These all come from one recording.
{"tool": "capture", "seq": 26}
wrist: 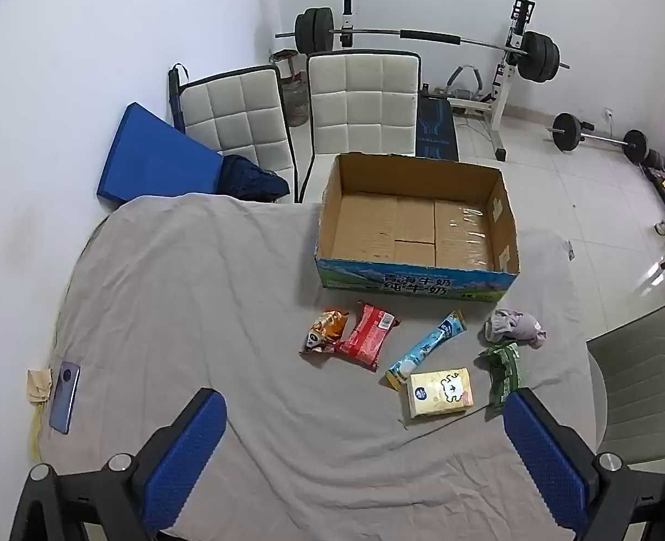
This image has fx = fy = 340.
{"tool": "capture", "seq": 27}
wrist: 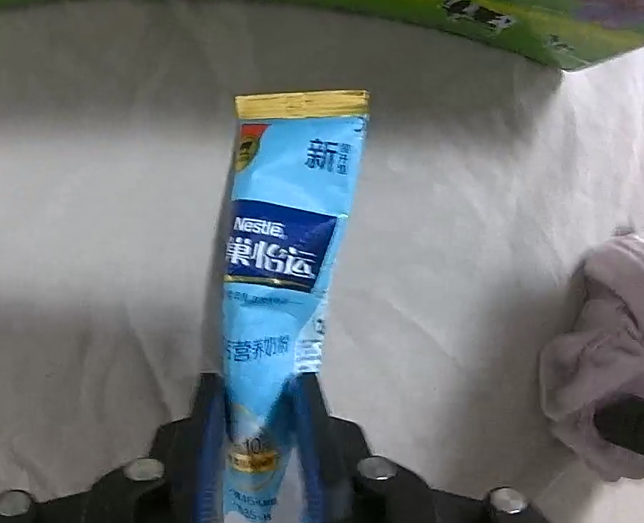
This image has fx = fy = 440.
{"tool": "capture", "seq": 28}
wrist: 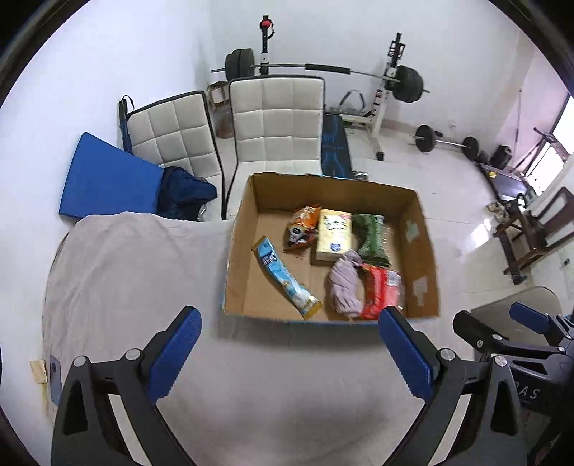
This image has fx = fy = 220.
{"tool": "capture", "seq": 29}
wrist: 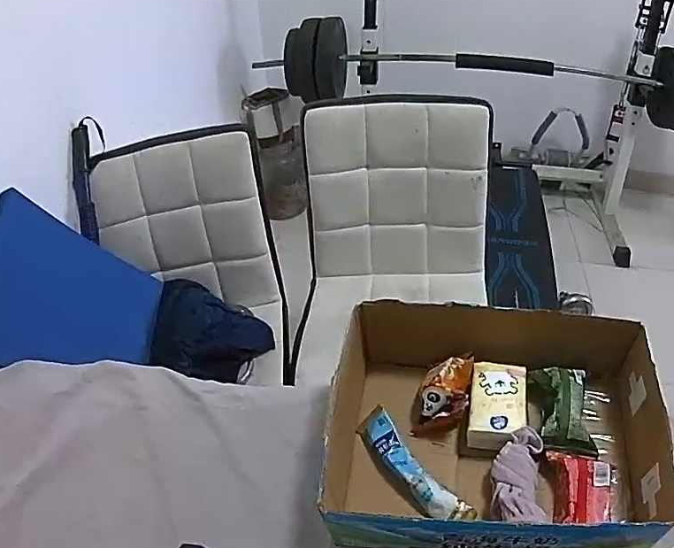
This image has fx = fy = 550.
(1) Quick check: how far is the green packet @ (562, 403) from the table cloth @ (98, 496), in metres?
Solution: 0.552 m
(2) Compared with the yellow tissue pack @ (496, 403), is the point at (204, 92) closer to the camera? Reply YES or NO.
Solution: NO
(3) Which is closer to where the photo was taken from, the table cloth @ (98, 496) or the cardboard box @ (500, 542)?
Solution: the cardboard box
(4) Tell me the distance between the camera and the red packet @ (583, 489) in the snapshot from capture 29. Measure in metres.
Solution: 0.477 m
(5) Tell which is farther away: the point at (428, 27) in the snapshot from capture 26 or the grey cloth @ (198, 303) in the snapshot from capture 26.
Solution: the point at (428, 27) in the snapshot from capture 26
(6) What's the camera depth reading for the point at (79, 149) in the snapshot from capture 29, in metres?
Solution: 1.033 m
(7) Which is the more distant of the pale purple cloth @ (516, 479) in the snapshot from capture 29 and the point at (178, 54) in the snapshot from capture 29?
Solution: the point at (178, 54) in the snapshot from capture 29
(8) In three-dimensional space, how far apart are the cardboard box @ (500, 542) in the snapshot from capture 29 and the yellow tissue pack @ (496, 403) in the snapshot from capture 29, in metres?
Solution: 0.165 m
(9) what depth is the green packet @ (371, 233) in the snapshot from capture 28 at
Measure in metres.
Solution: 0.394 m
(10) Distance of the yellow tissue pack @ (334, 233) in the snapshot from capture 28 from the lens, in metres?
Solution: 0.402 m
